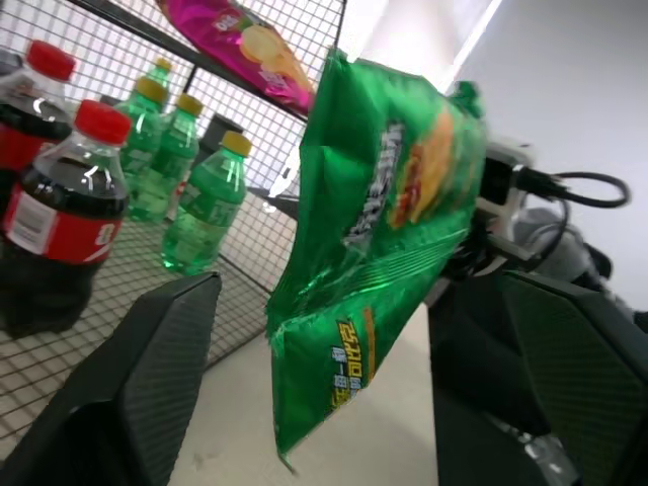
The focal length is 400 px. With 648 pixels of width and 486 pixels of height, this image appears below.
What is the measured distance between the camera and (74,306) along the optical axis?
0.261 meters

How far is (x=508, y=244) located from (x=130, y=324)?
0.905 feet

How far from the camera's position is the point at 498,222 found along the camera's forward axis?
290 millimetres

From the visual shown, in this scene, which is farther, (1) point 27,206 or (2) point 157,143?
(2) point 157,143

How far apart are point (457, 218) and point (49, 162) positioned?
0.224 m

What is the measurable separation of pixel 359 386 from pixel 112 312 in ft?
0.838

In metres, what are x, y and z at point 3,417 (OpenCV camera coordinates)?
(-0.165, 0.088, 0.202)

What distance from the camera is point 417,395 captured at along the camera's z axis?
1.563 ft

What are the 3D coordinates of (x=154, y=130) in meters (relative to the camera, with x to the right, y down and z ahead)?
(-0.167, -0.116, 0.389)

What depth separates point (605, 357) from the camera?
6.5 centimetres

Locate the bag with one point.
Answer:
(381,244)

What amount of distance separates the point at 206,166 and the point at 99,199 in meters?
0.167

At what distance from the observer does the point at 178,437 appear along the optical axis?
7.4 centimetres

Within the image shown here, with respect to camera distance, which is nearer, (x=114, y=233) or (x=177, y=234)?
(x=114, y=233)

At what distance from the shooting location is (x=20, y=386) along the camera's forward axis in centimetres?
22.1

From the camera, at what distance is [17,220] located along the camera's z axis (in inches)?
8.75

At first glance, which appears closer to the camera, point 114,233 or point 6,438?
point 6,438

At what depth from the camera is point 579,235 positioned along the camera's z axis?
1.205 ft
